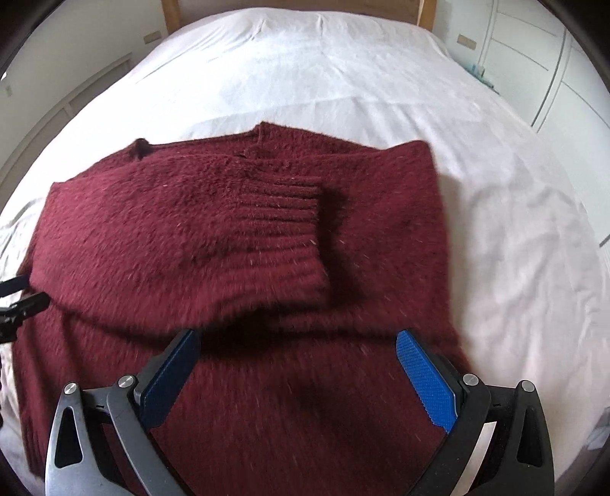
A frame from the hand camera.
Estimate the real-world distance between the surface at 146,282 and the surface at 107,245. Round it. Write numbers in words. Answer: seven centimetres
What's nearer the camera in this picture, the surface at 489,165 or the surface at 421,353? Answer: the surface at 421,353
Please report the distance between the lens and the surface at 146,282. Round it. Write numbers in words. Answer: fourteen centimetres
